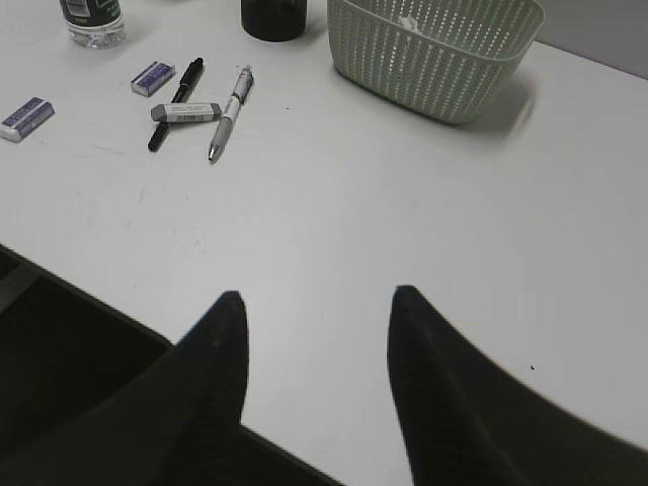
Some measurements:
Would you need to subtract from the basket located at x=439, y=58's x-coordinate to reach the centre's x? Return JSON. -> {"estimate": "yes"}
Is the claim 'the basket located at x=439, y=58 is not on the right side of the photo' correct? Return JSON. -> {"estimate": "no"}
